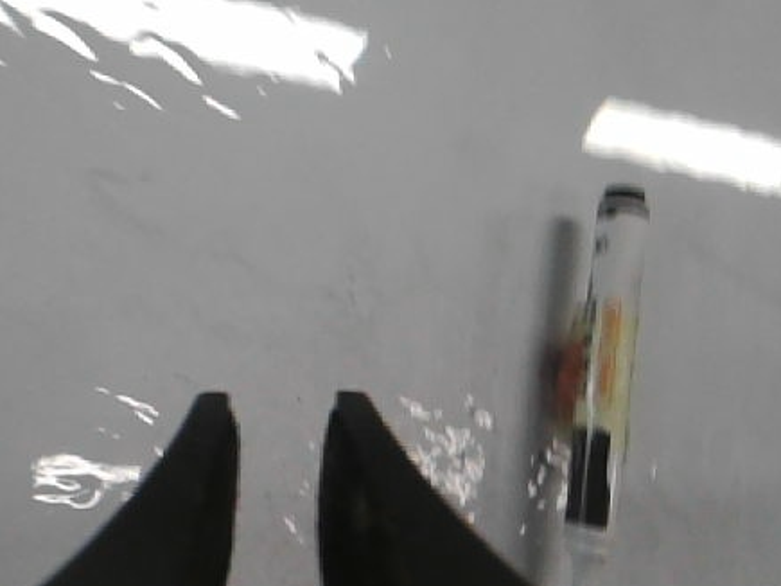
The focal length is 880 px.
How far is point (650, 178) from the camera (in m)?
0.330
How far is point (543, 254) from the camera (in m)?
0.295
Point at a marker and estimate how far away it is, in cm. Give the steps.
Pixel: (622, 213)
Endpoints: (576, 404), (627, 409)
Size in the image = √((627 − 576)² + (409 − 404)²) = 51 px
Physical size ≈ 1.6 cm
Depth = focal length × physical size / size in the image = 880 × 1.6 / 51 = 27.6 cm
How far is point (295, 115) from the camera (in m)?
0.251
